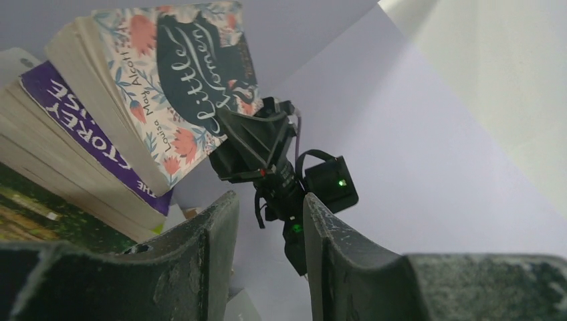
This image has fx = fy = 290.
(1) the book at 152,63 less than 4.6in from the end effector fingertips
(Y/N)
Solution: N
